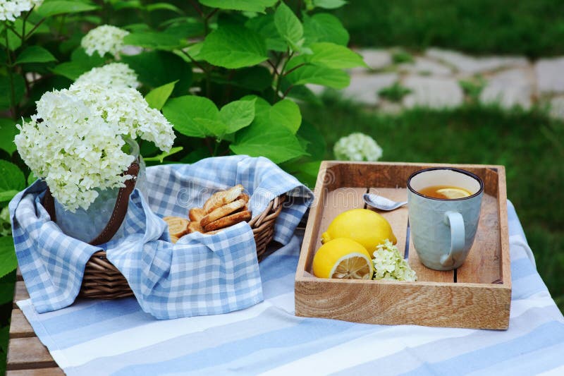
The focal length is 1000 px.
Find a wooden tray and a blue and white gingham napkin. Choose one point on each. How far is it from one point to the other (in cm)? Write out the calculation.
Wooden tray: at (431, 288), depth ≈ 106.0 cm
Blue and white gingham napkin: at (151, 249), depth ≈ 111.2 cm
Difference in the image plane ≈ 30.7 cm
Depth difference = 111.2 − 106.0 = 5.2 cm
Straight-line distance = √(difference in the image plane² + depth difference²) = √(30.7² + 5.2²) = 31.1 cm
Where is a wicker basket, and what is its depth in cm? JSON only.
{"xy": [117, 283], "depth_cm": 113.2}
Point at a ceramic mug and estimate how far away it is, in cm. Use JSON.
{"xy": [443, 216], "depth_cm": 109.8}
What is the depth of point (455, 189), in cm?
116.7
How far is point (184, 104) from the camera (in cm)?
140.0
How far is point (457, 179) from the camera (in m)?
1.18
